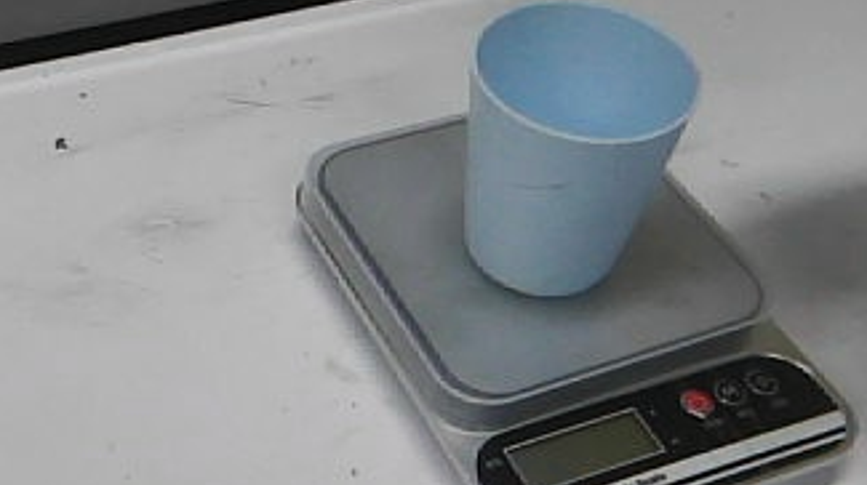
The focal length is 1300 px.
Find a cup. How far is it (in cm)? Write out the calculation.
Location: (580, 86)
Endpoints: (496, 282), (613, 10)
Size in the image = √((613 - 496)² + (282 - 10)²) = 296 px
Physical size ≈ 10.2 cm
Distance = focal length · physical size / size in the image = 1300 · 10.2 / 296 = 44.8 cm
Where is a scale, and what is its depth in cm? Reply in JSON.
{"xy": [614, 419], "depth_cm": 46.3}
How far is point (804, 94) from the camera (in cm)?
64.1
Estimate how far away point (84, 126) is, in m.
0.585
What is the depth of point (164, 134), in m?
0.587
